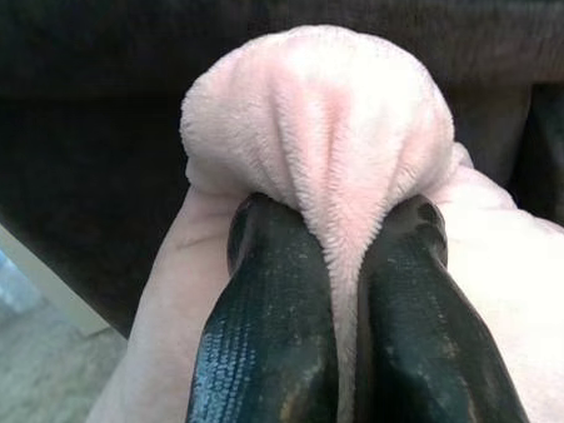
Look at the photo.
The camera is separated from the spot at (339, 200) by 71 millimeters.
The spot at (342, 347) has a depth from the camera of 68 millimeters.
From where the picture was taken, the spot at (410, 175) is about 79 millimeters away.
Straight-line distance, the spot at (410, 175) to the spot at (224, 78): 36 millimeters.
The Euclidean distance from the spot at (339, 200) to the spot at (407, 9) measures 54 millimeters.
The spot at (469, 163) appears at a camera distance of 128 millimeters.
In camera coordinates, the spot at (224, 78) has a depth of 88 millimeters.
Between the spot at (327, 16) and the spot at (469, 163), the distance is 56 millimeters.
